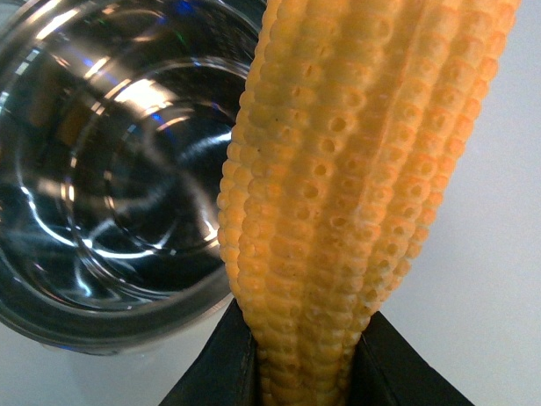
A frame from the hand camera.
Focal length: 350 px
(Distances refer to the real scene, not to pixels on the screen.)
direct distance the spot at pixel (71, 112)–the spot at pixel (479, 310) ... 35.4 centimeters
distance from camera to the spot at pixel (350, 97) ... 6.1 centimeters
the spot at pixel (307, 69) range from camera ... 6.3 centimeters
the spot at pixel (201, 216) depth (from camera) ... 28.4 centimeters
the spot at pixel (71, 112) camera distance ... 27.6 centimeters
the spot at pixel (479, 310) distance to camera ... 26.6 centimeters
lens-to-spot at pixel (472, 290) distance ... 27.0 centimeters
